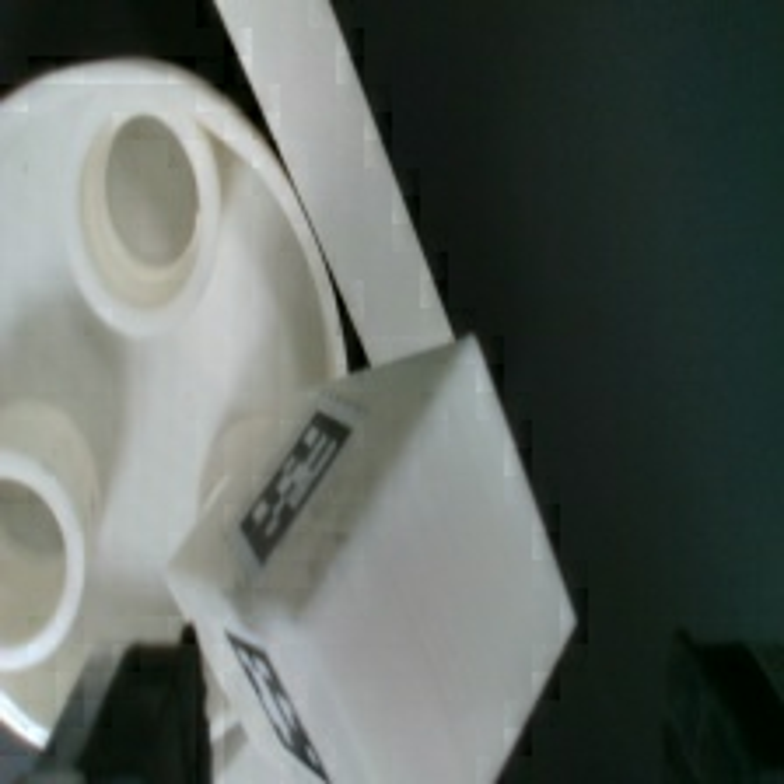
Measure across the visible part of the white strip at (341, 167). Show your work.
Physical size ≈ 2.1 cm
Endpoints: (297, 186), (384, 149)
Apparent size = sqrt((384 - 297)^2 + (186 - 149)^2) = 95 px
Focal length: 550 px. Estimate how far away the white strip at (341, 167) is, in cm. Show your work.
Depth = focal length * physical size / apparent size = 550 * 2.1 / 95 = 12.2 cm
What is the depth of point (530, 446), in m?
0.192
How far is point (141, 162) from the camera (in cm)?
13.9
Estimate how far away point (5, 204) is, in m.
0.132
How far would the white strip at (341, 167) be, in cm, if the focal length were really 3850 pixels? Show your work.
Depth = focal length * physical size / apparent size = 3850 * 2.1 / 95 = 85.1 cm
